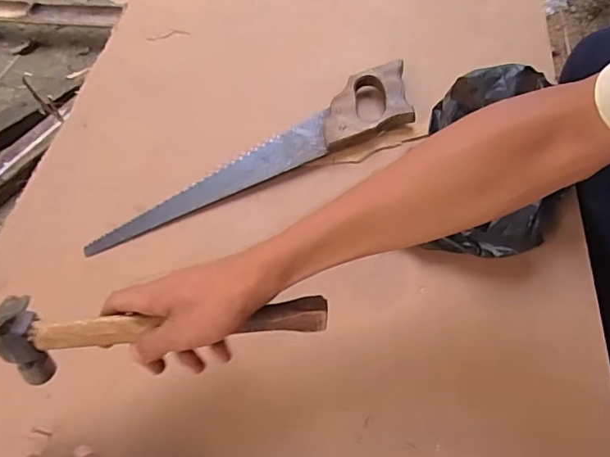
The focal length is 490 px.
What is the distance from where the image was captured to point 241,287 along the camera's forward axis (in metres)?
0.361

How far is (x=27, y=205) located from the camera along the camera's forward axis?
606mm

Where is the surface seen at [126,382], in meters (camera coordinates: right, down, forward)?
(-0.158, 0.139, 0.475)

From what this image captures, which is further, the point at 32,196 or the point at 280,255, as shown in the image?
the point at 32,196

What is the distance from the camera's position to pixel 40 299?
1.773ft

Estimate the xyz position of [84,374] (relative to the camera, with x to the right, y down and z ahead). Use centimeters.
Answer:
(-20.0, 13.4, 49.1)

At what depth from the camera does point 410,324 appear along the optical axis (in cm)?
47.2

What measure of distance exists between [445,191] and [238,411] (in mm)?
267

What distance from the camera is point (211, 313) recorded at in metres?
0.362

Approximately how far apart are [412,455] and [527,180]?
25.6cm

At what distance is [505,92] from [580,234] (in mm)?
171

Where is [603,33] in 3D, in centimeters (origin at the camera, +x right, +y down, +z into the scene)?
(30.1, -19.6, 45.3)

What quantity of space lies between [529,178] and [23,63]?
4.190 feet

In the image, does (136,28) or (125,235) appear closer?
(125,235)

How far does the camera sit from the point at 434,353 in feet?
1.497

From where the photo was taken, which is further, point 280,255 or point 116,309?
point 116,309

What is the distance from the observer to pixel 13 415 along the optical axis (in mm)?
495

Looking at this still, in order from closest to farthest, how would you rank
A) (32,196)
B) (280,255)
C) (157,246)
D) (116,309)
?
(280,255)
(116,309)
(157,246)
(32,196)

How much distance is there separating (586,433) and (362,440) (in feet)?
0.630

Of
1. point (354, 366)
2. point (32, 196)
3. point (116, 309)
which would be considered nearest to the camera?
point (116, 309)

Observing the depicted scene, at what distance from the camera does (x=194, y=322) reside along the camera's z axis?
0.362 metres

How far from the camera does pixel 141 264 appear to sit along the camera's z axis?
54.1 cm

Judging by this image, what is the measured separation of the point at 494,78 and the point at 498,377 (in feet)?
0.975
